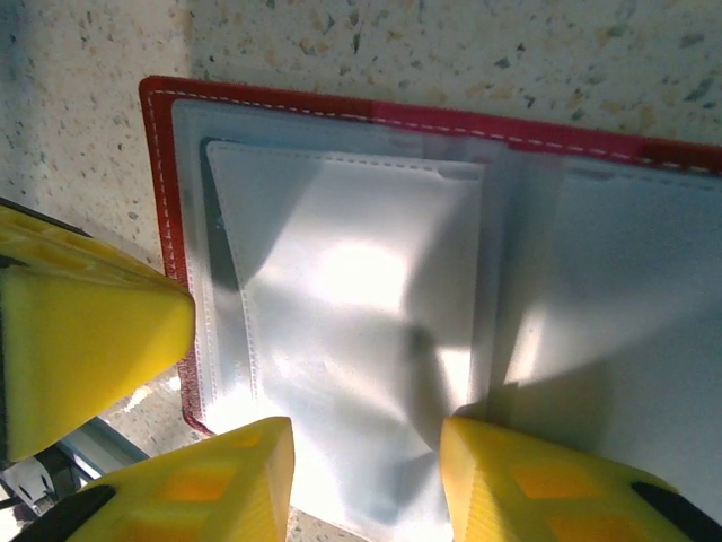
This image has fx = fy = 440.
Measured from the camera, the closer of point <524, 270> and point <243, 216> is point <524, 270>.
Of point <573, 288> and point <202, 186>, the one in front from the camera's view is point <573, 288>.
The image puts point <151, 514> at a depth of 2.3 inches.
